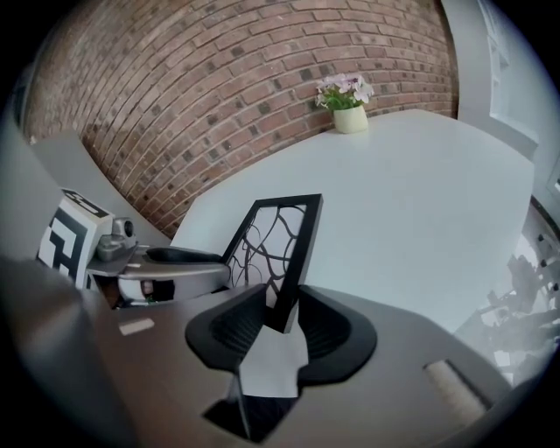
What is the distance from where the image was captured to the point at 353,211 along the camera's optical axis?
0.172 meters

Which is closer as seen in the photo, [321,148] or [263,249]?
[263,249]

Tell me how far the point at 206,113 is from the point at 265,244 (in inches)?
20.59

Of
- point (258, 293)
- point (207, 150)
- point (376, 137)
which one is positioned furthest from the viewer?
point (207, 150)

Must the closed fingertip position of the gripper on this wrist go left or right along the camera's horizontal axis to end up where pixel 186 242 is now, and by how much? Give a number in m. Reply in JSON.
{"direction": "left", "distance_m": 0.247}

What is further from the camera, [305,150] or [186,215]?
[186,215]

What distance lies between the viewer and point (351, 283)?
0.117 m

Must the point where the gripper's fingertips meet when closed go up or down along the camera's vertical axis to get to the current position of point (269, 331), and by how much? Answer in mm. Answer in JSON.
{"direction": "down", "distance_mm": 60}

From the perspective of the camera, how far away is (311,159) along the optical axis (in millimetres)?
323

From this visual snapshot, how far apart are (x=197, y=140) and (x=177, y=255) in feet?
1.597

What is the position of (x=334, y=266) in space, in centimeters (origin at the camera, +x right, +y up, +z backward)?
(5.6, -5.0, -13.6)

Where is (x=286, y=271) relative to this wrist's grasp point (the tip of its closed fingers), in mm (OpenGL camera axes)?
(10, 4, -17)

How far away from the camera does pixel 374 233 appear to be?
0.140 meters

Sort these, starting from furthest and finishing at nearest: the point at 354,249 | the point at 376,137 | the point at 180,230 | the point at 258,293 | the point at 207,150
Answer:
the point at 207,150 > the point at 180,230 > the point at 376,137 > the point at 354,249 > the point at 258,293

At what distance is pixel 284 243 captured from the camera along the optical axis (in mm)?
140

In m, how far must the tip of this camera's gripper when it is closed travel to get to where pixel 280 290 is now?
0.016

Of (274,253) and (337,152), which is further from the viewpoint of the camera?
(337,152)

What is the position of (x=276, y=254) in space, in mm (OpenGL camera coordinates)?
(-8, -35, -137)

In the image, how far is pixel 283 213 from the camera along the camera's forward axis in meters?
0.162

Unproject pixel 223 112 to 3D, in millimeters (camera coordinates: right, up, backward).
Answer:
(-211, 384, -365)

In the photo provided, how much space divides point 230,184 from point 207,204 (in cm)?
10.6

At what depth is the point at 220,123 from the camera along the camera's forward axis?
389 millimetres

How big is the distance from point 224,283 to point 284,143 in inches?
20.58

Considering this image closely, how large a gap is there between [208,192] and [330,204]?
491mm

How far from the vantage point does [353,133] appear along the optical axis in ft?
1.142

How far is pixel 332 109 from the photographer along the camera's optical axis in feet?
1.136

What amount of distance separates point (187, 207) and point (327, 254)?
710 mm
